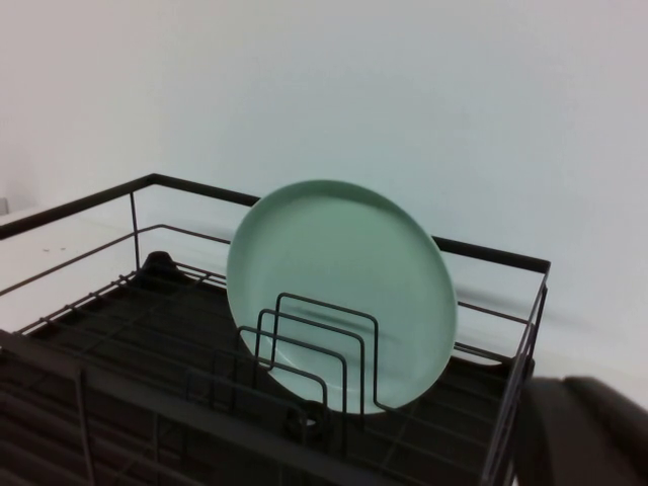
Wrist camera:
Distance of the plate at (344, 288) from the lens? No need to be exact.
0.44m
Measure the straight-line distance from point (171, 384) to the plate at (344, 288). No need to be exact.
0.16m
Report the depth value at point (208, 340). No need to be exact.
0.54m
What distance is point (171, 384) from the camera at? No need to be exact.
0.48m
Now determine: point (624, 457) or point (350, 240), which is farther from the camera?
point (350, 240)
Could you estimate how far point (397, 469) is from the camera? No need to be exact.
0.41m
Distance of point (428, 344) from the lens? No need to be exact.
0.42m
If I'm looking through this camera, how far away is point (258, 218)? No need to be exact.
0.44m
